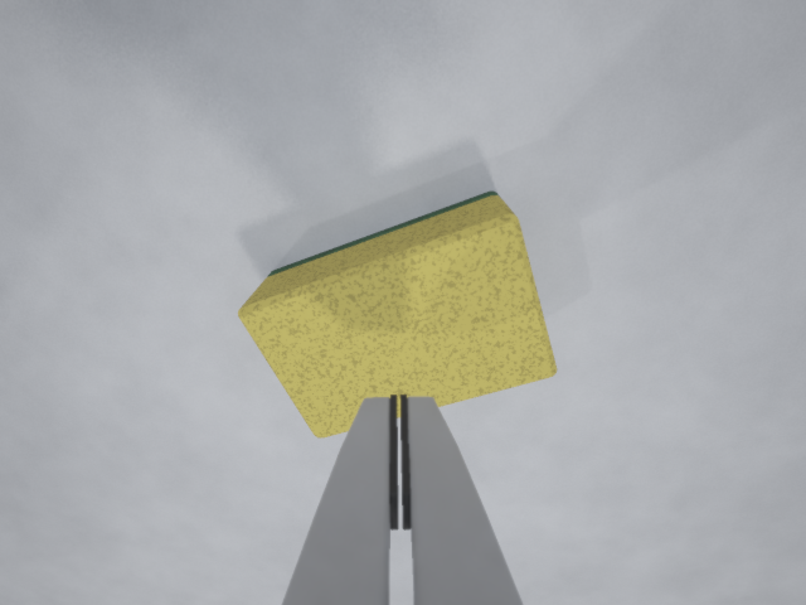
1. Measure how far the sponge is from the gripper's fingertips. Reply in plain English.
From the fingertips, the distance to the sponge comes to 3.1cm.
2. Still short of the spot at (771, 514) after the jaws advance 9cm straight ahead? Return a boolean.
False
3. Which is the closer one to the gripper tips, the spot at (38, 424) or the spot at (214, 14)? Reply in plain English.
Weighing the spot at (38, 424) against the spot at (214, 14), the one closer to the hand is the spot at (214, 14).
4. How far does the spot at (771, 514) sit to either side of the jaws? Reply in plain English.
The side-to-side move that centers the gripper on the spot at (771, 514) is 20.1cm right.
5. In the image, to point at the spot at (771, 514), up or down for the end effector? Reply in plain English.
The gripper, to aim squarely at the spot at (771, 514), must move in the image down.
